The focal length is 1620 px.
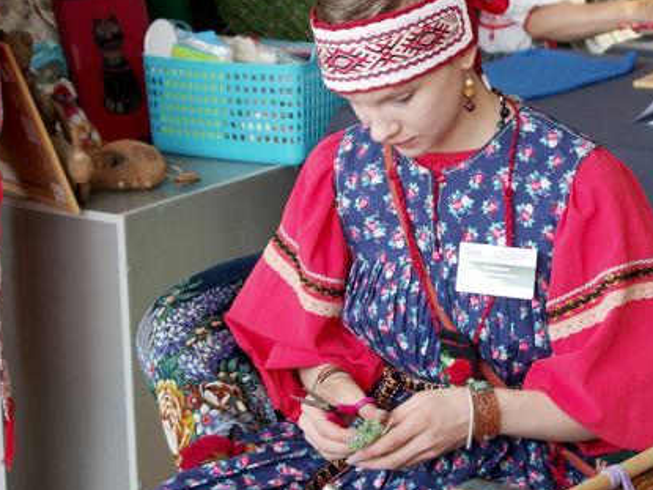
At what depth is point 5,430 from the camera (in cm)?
291

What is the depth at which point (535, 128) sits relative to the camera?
6.38ft

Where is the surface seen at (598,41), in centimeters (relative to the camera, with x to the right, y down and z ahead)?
(63, -47, 371)

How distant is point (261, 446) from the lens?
205cm

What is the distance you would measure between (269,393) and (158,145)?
1340mm

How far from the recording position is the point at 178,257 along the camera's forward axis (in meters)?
3.04

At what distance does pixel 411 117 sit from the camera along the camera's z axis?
6.20ft

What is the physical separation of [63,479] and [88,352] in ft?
1.02

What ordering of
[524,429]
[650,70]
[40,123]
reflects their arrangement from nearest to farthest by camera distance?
[524,429] → [40,123] → [650,70]

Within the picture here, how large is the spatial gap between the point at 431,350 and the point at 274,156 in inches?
51.8

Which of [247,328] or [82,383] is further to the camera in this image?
[82,383]

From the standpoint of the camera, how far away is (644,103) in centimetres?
307

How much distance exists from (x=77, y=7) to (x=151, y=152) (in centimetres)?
41

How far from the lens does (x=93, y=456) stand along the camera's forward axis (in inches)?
123

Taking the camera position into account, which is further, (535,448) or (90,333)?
(90,333)

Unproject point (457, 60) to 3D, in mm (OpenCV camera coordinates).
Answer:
(154, -217, 1910)

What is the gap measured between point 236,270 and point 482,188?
0.47 meters

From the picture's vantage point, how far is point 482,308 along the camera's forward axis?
194 centimetres

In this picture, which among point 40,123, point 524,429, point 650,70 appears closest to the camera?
point 524,429

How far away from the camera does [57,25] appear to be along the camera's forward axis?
330 cm

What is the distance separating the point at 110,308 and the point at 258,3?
42.9 inches

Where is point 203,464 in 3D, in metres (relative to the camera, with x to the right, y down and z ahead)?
(-0.15, 0.27, 2.02)

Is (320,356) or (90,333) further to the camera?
(90,333)
